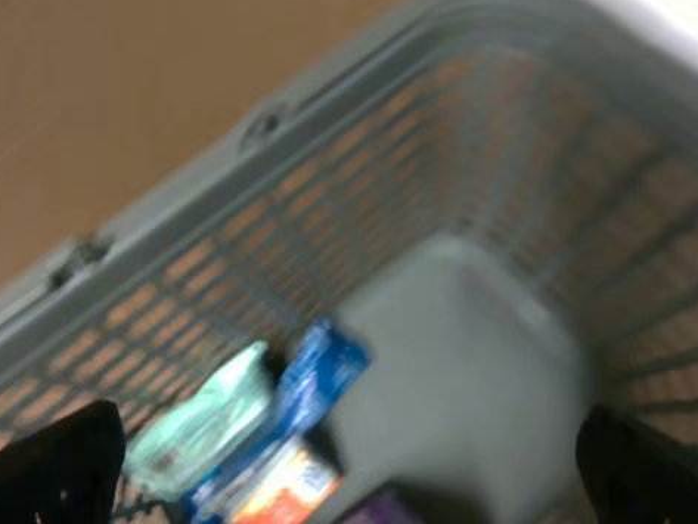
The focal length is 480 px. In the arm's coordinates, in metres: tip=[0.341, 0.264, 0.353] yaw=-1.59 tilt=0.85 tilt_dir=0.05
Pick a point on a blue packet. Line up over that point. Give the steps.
Blue packet: pixel (329, 363)
Where the gripper would land: (377, 448)
Gap right in the picture ≈ -0.040 m
Gap up in the picture ≈ 0.069 m
Picture right, in the arm's axes = (cos(yaw), sin(yaw)) = (cos(-1.59), sin(-1.59)) = (-0.019, -1.000)
Picture up, in the arm's axes = (-sin(yaw), cos(yaw)) = (1.000, -0.019)
Move = gap right * picture right + gap up * picture up = -0.040 * (-0.019, -1.000) + 0.069 * (1.000, -0.019) = (0.070, 0.039) m
Target = tip + move = (0.341, 0.264) + (0.070, 0.039) = (0.411, 0.303) m
Distance to move = sqrt(0.070^2 + 0.039^2) = 0.080 m
Lined up already (within 0.02 m)? 0.080 >= 0.02, so no
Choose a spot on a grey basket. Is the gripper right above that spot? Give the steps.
Grey basket: pixel (502, 130)
Where the gripper would land: (377, 448)
Gap right in the picture ≈ 0.089 m
Gap up in the picture ≈ 0.194 m
Picture right, in the arm's axes = (cos(yaw), sin(yaw)) = (cos(-1.59), sin(-1.59)) = (-0.019, -1.000)
Picture up, in the arm's axes = (-sin(yaw), cos(yaw)) = (1.000, -0.019)
Move = gap right * picture right + gap up * picture up = 0.089 * (-0.019, -1.000) + 0.194 * (1.000, -0.019) = (0.192, -0.093) m
Target = tip + move = (0.341, 0.264) + (0.192, -0.093) = (0.533, 0.171) m
Distance to move = sqrt(0.192^2 + (-0.093)^2) = 0.213 m
Lined up (within 0.02 m)? 0.213 >= 0.02, so no
